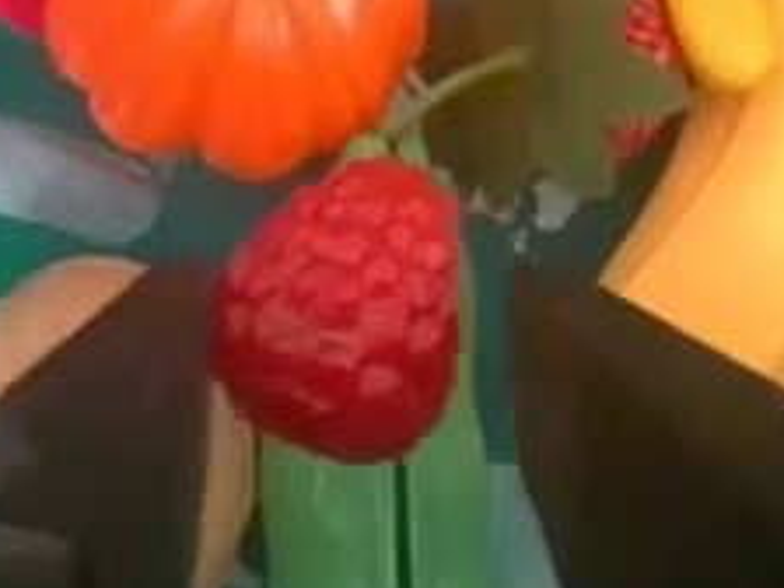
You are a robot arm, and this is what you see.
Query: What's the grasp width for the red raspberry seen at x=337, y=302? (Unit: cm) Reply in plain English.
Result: I'd say 2.1 centimeters.
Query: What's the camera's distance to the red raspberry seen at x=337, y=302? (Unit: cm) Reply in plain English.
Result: Close to 9.8 centimeters.
